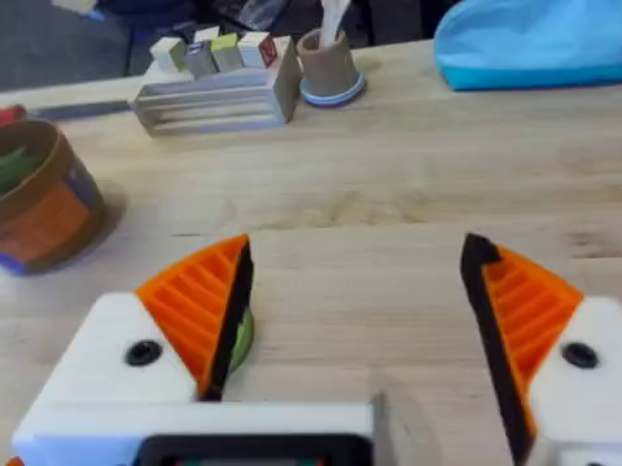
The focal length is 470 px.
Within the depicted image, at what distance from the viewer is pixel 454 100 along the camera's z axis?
0.517 metres

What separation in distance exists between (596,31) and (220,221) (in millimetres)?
420

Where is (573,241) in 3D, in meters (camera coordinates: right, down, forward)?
(0.215, 0.007, 0.373)

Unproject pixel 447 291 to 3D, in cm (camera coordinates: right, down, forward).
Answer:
(11.0, 4.7, 37.4)

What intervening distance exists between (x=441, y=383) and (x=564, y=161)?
246 millimetres

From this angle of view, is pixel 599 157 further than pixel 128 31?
No

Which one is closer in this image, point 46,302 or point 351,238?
point 351,238

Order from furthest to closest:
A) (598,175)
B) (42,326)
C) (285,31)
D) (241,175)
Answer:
(285,31) → (241,175) → (42,326) → (598,175)

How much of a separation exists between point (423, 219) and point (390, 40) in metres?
2.129

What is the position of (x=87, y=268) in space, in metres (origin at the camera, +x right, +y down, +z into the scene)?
(-0.219, 0.035, 0.488)

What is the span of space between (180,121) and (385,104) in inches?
10.00

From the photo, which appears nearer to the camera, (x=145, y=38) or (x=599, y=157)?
(x=599, y=157)

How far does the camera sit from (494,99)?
1.651 feet

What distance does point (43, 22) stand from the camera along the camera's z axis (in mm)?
3612

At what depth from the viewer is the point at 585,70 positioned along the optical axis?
46.5 cm

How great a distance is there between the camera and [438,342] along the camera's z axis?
351 millimetres

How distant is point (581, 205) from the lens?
392 mm

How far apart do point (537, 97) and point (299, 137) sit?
0.262 meters

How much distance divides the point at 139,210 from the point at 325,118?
23.0 centimetres

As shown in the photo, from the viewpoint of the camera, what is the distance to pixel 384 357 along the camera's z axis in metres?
0.354

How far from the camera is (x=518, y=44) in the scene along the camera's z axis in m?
0.476

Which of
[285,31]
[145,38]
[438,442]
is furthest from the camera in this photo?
[145,38]

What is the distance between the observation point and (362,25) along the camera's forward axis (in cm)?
245.2
